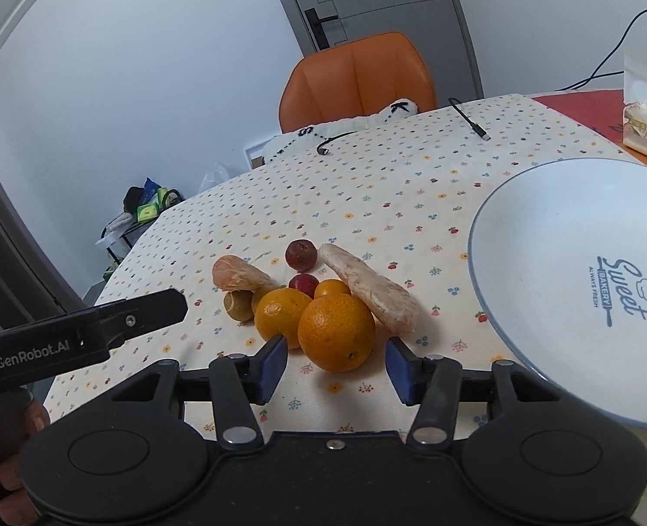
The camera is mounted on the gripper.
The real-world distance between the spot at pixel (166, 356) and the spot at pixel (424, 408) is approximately 9.4 in.
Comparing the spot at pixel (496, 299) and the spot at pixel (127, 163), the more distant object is the spot at pixel (127, 163).
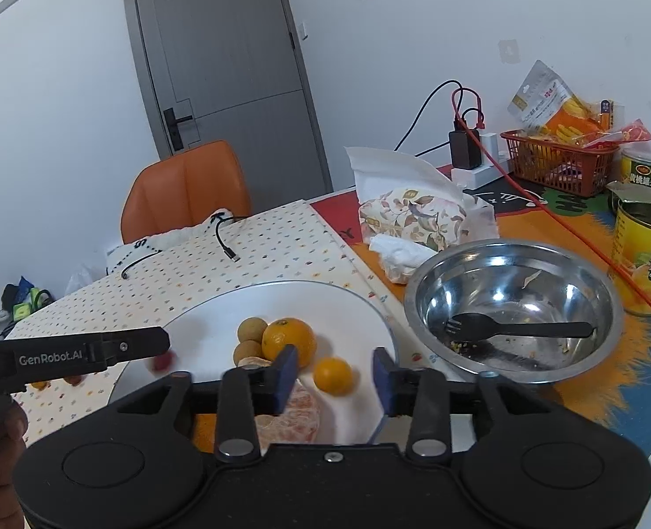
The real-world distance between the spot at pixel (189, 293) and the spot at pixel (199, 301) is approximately 1.4 in.
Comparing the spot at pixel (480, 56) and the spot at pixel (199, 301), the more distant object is the spot at pixel (480, 56).
